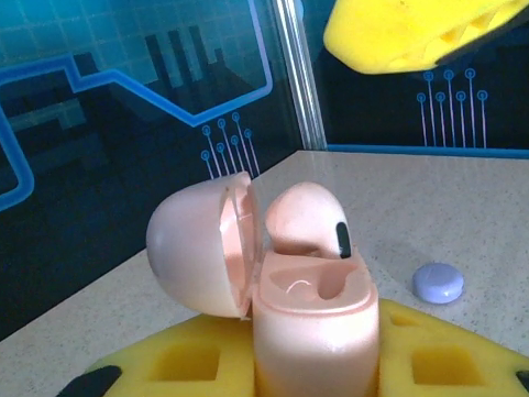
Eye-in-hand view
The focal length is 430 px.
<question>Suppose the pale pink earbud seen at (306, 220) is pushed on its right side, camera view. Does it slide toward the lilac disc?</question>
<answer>no</answer>
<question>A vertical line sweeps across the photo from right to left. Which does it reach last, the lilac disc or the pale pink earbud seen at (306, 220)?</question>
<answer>the pale pink earbud</answer>
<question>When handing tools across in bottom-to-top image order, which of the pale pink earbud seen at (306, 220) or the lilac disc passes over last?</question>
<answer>the pale pink earbud</answer>
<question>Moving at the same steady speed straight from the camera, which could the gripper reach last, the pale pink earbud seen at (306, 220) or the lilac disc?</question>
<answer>the lilac disc</answer>
